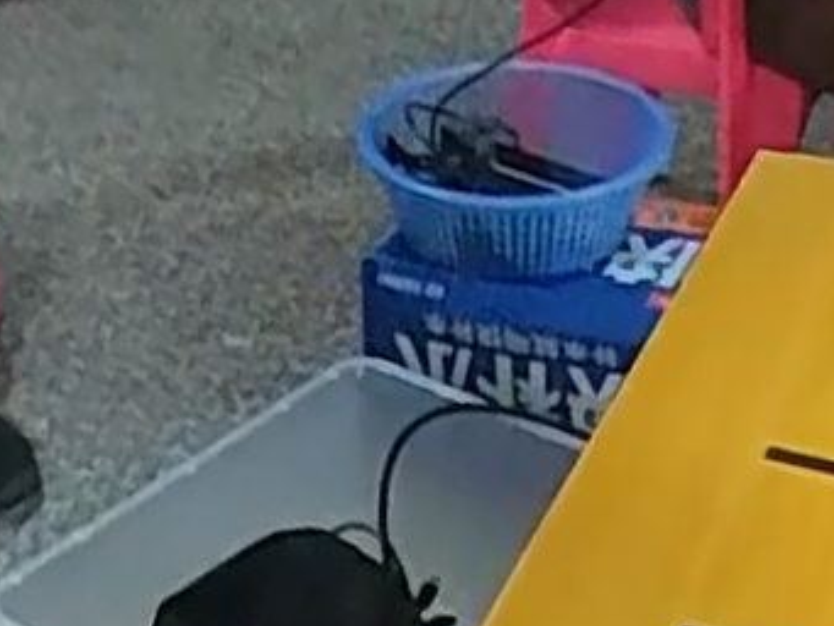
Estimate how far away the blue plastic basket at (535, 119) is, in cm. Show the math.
Opposite edges: (355, 141), (676, 141)
Physical size ≈ 29.5 cm
Apparent size = 676 − 355 = 321 px
Focal length ≈ 1620 px
Distance = focal length × physical size ÷ apparent size = 1620 × 29.5 ÷ 321 = 148.9 cm
